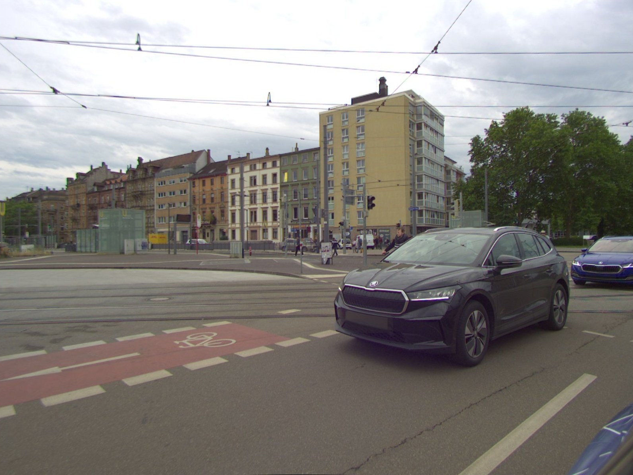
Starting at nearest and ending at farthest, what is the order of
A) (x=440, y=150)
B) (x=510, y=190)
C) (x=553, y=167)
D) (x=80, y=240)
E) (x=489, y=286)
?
(x=489, y=286), (x=80, y=240), (x=553, y=167), (x=510, y=190), (x=440, y=150)

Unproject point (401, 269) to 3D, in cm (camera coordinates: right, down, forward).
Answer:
(106, 39, 500)

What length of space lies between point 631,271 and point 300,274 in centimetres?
986

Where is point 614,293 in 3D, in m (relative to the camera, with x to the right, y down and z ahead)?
(7.35, 1.34, 10.05)

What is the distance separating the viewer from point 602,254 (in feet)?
38.5

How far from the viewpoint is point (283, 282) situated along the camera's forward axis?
13.0 meters

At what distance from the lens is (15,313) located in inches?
301

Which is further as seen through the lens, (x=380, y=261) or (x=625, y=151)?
(x=625, y=151)

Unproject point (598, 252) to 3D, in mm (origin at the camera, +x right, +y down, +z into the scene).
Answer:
(8223, 431, 11846)

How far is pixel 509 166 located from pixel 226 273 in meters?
63.1

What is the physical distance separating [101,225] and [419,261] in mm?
38864

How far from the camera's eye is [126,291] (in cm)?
1083

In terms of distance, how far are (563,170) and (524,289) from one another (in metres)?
57.4

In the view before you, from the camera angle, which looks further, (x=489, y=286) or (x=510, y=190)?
(x=510, y=190)

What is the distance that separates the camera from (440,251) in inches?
272

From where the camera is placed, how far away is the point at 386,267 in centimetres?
533

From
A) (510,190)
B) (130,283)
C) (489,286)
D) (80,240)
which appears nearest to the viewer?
(489,286)

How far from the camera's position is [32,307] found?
848cm

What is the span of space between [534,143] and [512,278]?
55173mm

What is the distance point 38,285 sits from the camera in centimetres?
1227

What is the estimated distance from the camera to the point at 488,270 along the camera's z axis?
191 inches

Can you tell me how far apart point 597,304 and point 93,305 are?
1090 centimetres

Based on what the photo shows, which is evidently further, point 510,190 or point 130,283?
point 510,190
